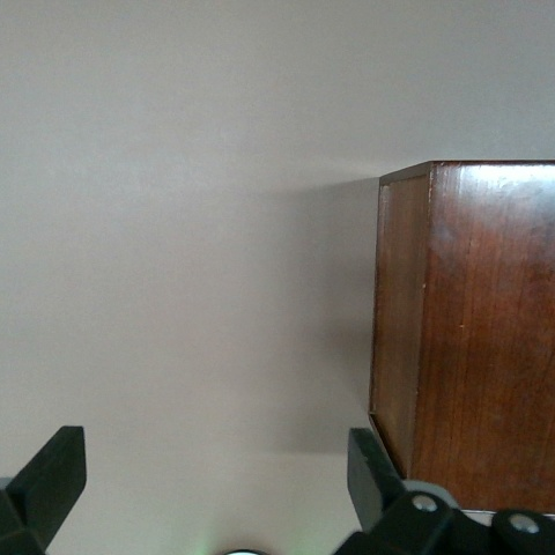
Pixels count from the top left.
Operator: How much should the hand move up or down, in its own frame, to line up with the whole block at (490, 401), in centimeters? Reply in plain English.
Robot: In the gripper's own frame, the vertical correction needed to align with the whole block at (490, 401) is 7.7 cm down.
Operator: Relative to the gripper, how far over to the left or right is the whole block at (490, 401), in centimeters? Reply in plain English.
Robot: 24.9 cm to the right to line up with the whole block.
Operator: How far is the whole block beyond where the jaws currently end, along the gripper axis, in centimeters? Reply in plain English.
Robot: 26.2 cm along the approach axis.
